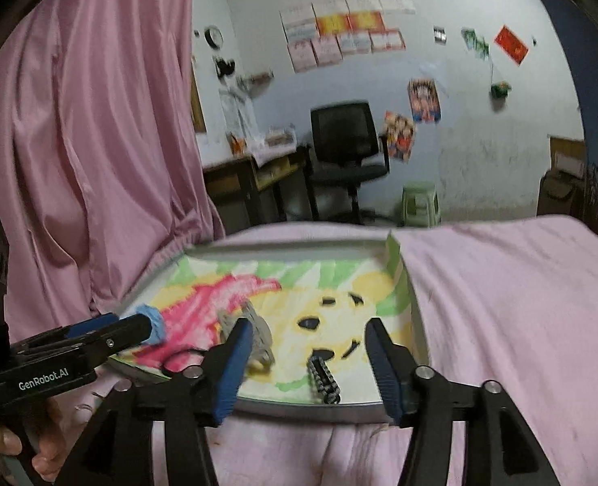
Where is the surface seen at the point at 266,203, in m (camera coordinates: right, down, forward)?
(-0.273, -0.327, 2.050)

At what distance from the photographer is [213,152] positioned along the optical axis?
53.64 inches

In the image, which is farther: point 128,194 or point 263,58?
point 263,58

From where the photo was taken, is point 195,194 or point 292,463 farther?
point 195,194

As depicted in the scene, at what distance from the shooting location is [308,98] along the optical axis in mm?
1796

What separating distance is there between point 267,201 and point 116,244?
1.522m

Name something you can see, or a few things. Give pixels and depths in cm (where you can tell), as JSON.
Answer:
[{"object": "dark chain", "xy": [324, 376]}, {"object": "black office chair", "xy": [345, 148], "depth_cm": 170.2}]

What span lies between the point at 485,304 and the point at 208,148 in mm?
1468

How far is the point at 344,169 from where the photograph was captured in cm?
159.7

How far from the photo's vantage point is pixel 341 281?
307 mm

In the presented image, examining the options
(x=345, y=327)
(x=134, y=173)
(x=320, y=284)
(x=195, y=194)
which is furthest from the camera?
(x=195, y=194)

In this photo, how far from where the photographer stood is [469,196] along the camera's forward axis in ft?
5.753

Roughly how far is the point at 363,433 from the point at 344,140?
71.15 inches

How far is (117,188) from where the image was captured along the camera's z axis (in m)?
0.655

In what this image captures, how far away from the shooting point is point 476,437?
1.72 inches

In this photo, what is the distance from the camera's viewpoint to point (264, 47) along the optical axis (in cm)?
166.2

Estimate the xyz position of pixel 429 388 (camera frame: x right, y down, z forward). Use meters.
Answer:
(0.042, 0.046, 0.061)

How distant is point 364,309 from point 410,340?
0.071 metres
